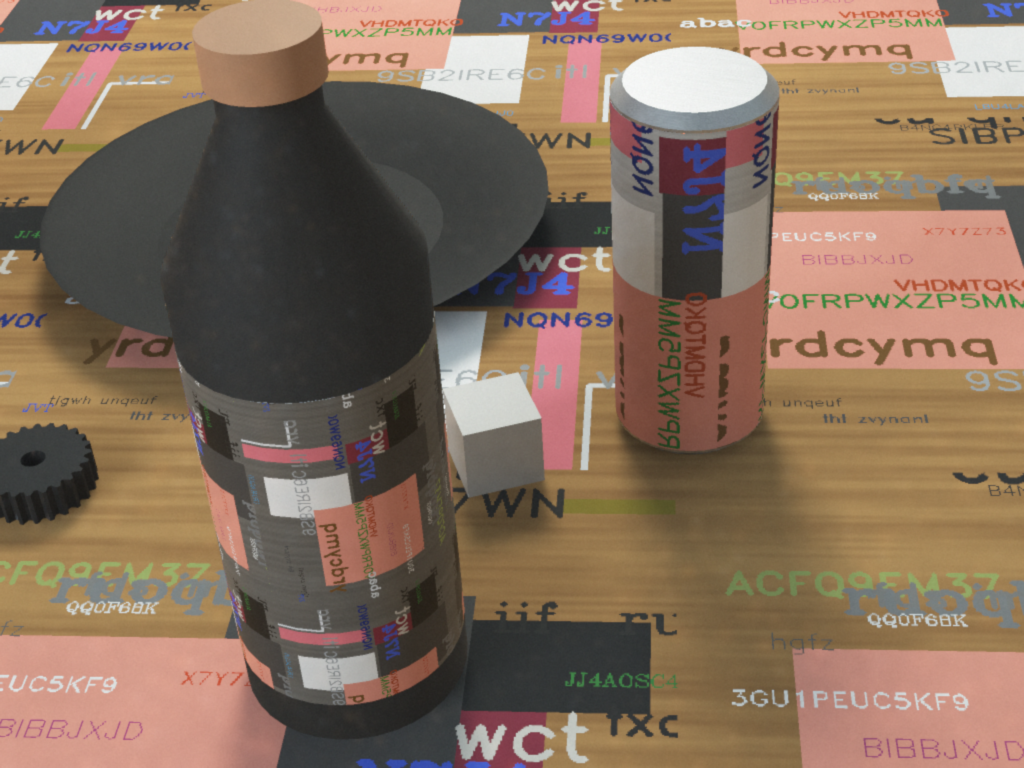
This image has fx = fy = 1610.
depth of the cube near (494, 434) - 54.0 centimeters
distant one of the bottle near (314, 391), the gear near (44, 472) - the gear
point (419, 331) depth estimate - 40.7 centimeters
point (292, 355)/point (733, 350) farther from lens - point (733, 350)
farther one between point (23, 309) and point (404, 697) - point (23, 309)
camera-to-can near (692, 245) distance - 50.8 centimeters
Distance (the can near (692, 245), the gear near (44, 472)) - 23.6 centimeters
